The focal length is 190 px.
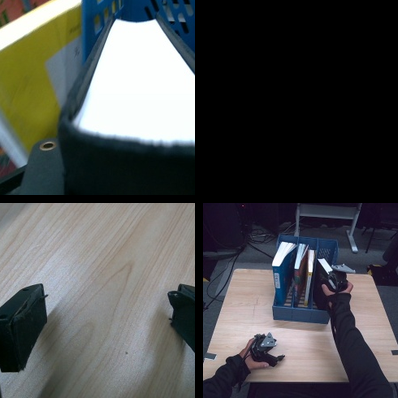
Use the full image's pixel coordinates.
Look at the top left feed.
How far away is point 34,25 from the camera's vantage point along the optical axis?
10.7cm

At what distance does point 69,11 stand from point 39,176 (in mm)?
92

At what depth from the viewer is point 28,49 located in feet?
0.344

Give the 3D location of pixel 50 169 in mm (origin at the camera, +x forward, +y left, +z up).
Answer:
(67, 16, -24)

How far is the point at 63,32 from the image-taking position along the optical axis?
0.402 feet

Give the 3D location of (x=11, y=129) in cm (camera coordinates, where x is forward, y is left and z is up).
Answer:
(11.1, 4.7, -1.8)

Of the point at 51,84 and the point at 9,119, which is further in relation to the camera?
the point at 51,84

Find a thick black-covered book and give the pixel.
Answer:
[155, 97]

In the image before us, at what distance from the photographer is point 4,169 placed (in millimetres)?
176

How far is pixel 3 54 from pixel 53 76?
38mm

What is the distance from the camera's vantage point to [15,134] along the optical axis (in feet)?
0.375

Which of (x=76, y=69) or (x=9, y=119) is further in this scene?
(x=76, y=69)

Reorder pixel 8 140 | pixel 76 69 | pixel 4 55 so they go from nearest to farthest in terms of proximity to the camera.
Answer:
1. pixel 4 55
2. pixel 8 140
3. pixel 76 69

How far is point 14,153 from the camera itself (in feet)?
0.394

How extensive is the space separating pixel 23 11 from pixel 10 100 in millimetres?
77

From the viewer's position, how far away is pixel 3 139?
0.384ft

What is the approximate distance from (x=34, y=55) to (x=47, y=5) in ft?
0.141

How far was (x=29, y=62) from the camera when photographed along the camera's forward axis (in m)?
0.108
